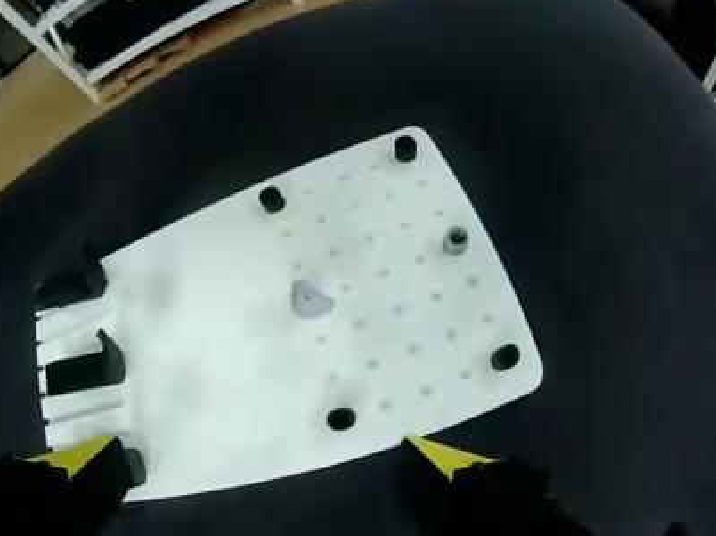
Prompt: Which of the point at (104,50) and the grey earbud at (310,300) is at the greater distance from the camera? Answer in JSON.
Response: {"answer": "point at (104,50)"}

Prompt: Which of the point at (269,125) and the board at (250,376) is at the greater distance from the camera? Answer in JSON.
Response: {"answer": "point at (269,125)"}

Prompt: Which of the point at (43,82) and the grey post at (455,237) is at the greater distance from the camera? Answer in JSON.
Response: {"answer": "point at (43,82)"}

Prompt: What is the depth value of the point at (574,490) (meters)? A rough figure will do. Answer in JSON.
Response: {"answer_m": 0.14}

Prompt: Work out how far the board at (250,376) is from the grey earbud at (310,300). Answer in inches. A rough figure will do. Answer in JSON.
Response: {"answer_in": 2}

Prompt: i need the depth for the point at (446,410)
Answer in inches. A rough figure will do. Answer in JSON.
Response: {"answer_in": 6}

